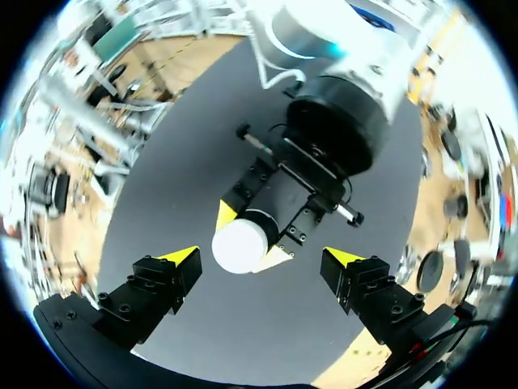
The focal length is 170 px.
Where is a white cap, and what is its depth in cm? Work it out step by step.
Position in the image: (239, 245)
Opposite edges: (221, 227), (257, 263)
Apparent span = √((257 − 221)² + (263 − 227)²) = 51 px
True span ≈ 3.6 cm
Distance from the camera = focal length × true span ÷ apparent span = 170 × 3.6 ÷ 51 = 12.0 cm
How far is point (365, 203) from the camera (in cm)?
30.9
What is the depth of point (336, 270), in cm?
8.3
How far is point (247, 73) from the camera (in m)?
0.397
